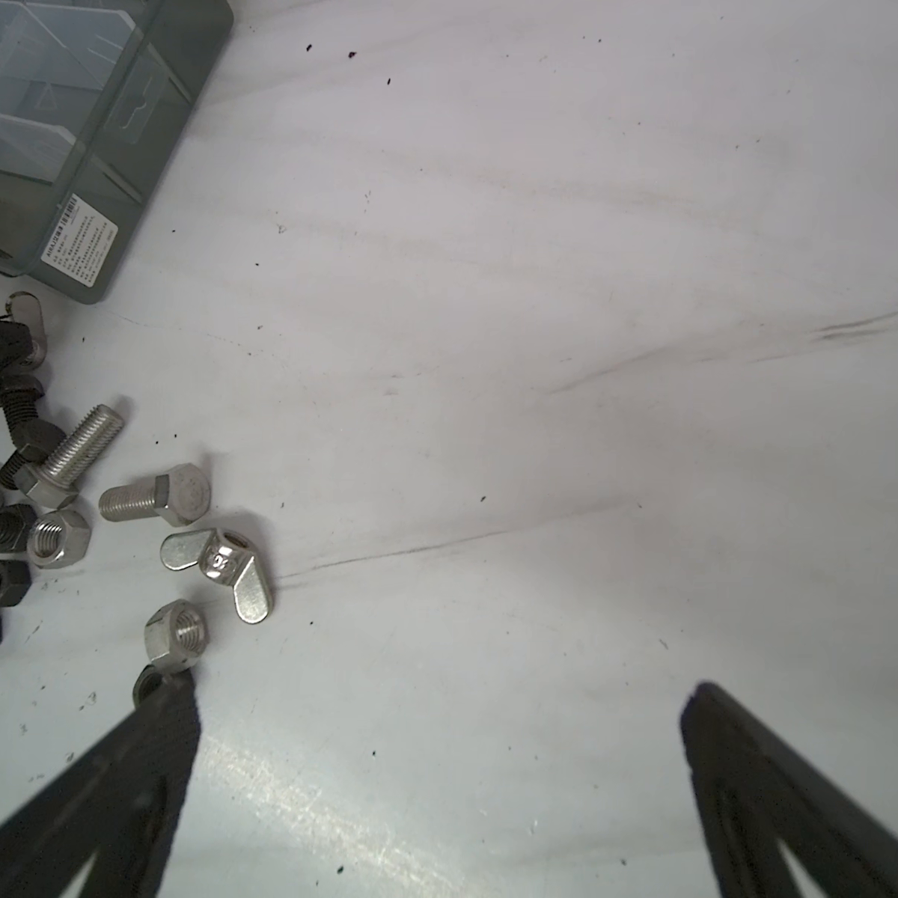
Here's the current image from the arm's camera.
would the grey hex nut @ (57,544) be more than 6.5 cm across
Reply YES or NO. NO.
